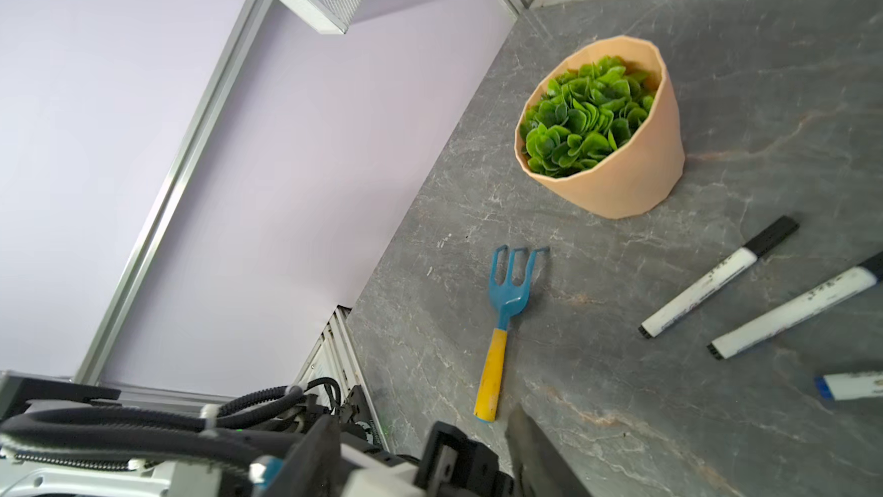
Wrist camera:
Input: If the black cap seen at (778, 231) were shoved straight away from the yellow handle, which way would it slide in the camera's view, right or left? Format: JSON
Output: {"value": "right"}
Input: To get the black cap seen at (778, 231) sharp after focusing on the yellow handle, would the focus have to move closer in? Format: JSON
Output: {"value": "yes"}
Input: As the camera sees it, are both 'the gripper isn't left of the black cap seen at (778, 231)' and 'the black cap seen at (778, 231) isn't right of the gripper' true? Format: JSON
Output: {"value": "no"}
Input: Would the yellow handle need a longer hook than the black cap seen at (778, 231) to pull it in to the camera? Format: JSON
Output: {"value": "yes"}
